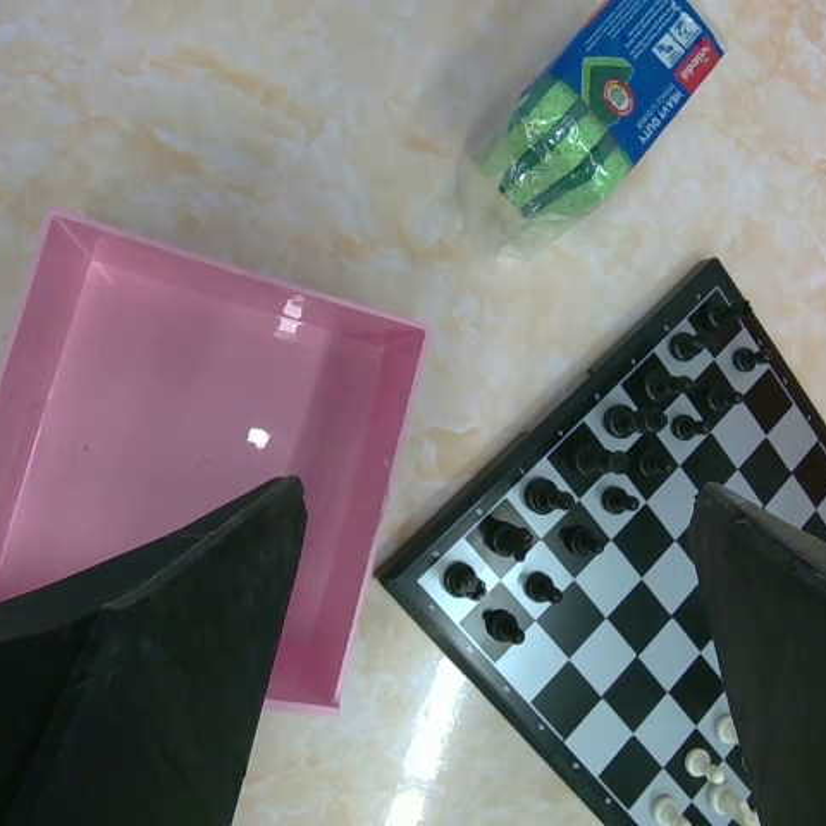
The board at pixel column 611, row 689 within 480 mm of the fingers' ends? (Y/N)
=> Y
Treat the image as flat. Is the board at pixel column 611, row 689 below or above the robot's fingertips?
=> In the image, the board at pixel column 611, row 689 is below the robot's fingertips.
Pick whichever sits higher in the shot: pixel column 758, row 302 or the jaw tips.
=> In the shot, pixel column 758, row 302 appears higher than the jaw tips.
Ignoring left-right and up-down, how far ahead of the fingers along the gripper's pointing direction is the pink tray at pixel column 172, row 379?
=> Estimated 13.1 cm.
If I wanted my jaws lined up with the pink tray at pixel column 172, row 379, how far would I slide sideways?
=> Around 15.0 cm left.
